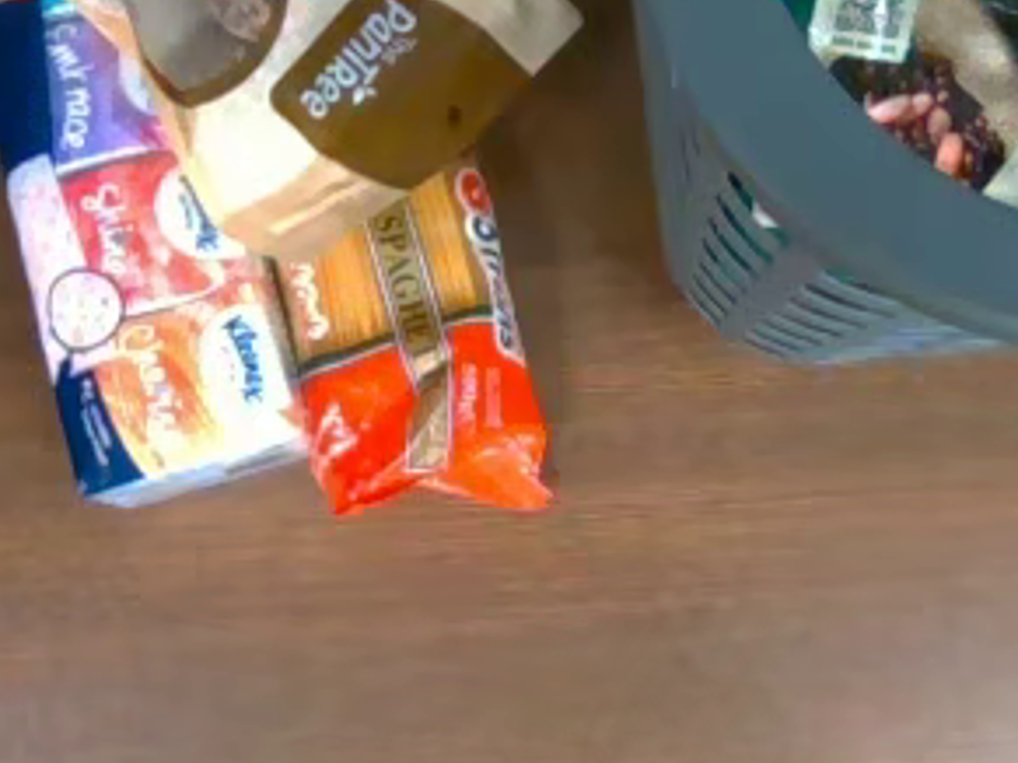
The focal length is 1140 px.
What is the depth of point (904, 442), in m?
0.439
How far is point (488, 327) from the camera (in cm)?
39.5
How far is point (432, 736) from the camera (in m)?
0.406
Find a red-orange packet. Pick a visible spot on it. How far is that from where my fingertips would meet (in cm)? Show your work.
Where the fingertips would meet: pixel (582, 759), depth ≈ 9.5 cm
Red-orange packet: pixel (421, 404), depth ≈ 38.3 cm
Forward = object depth - fingertip depth = 38.3 - 9.5 = 28.8 cm
Right of the fingertips ≈ -5.7 cm
Down from the fingertips ≈ -1.8 cm
Distance = √(forward² + right² + down²) = √(28.8² + (-5.7)² + (-1.8)²) = 29.4 cm
